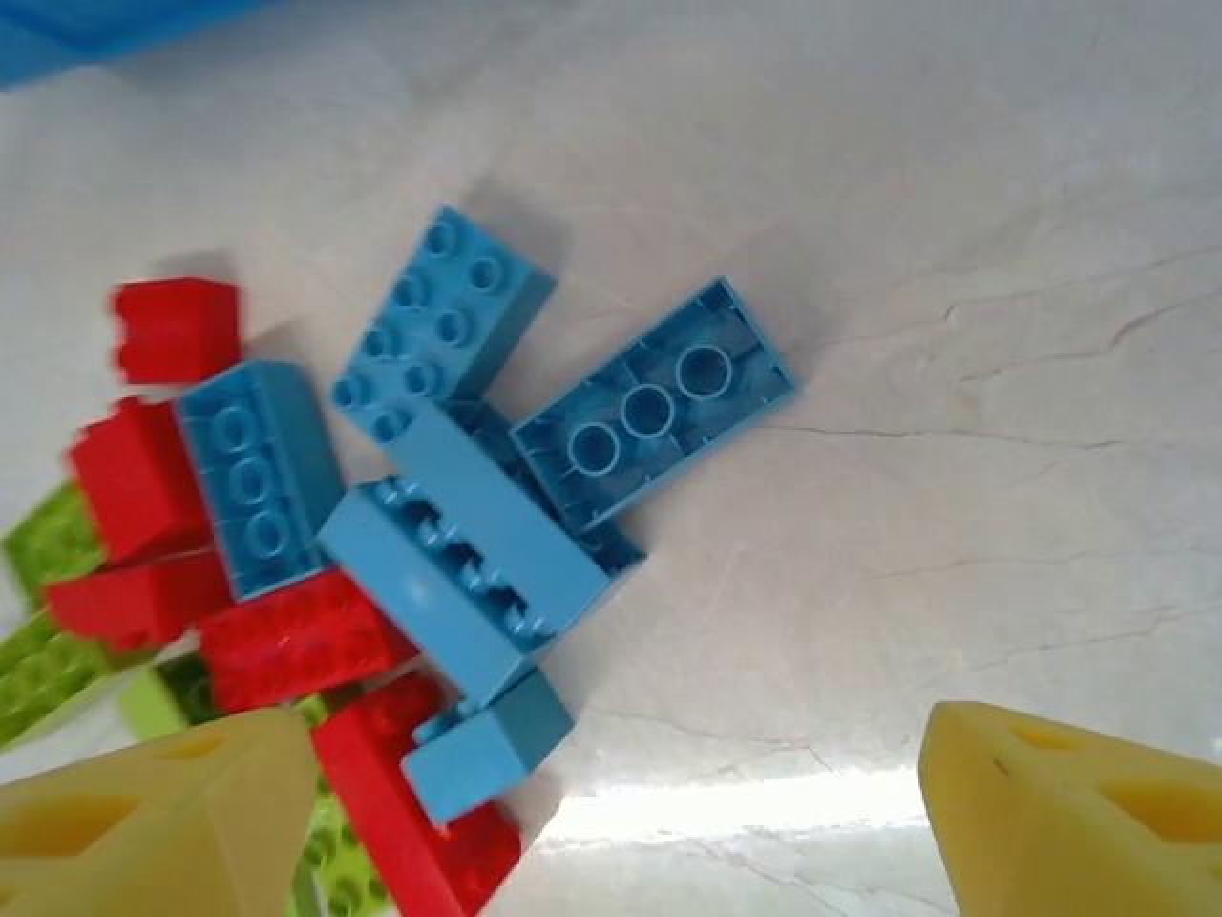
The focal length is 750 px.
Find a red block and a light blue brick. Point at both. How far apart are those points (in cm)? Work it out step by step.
Red block: at (180, 333), depth ~ 22.4 cm
Light blue brick: at (252, 425), depth ~ 21.4 cm
Offset in the image plane ~ 3.9 cm
Depth offset = 22.4 - 21.4 = 1.0 cm
Total distance = sqrt(offset in the image plane**2 + depth offset**2) = sqrt(3.9**2 + 1.0**2) = 4.0 cm
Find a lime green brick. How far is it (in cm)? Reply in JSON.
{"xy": [52, 545], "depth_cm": 25.8}
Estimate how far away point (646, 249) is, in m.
0.20
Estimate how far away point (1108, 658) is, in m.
0.17
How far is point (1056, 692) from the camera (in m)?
0.17
